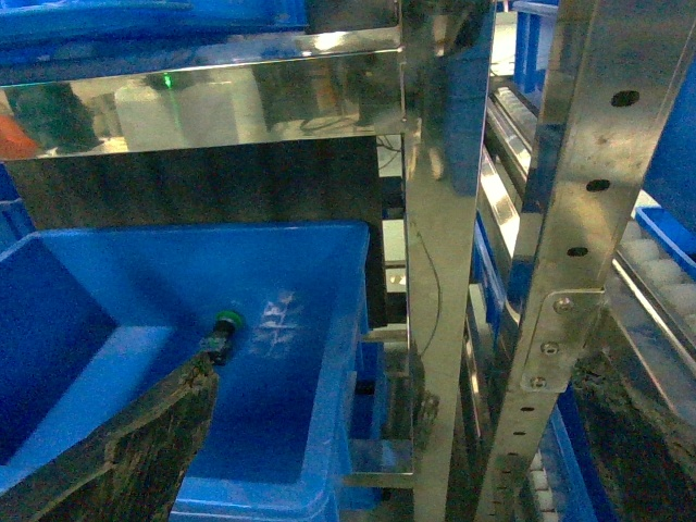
Query: How much larger is the depth of the green button located at [222, 326] than that of point [572, 16]? Measure in mm. Tell me briefly.
Result: Approximately 393 mm.
Query: In this picture, how far from the camera is point [187, 218]? Measure in mm. Tell me briefly.
Result: Depth: 568 mm.
Query: Please tell me the depth of point [299, 170] as seen from the camera. Measure in mm. Tell me briefly.
Result: Somewhere near 513 mm.
Query: What's the distance from my viewpoint to point [560, 259]? Measure in mm. Tell me briefly.
Result: Depth: 287 mm.
Query: Give me the range from the camera to point [90, 493]. Measure in mm. Tell me briefly.
Result: The depth is 64 mm.
Query: Depth reading at point [148, 485]? Measure in mm. Tell me briefly.
Result: It's roughly 76 mm from the lens.
Query: How far is point [355, 235] from me, looking through this camera? Measure in mm. Tell me briefly.
Result: It's 522 mm away.
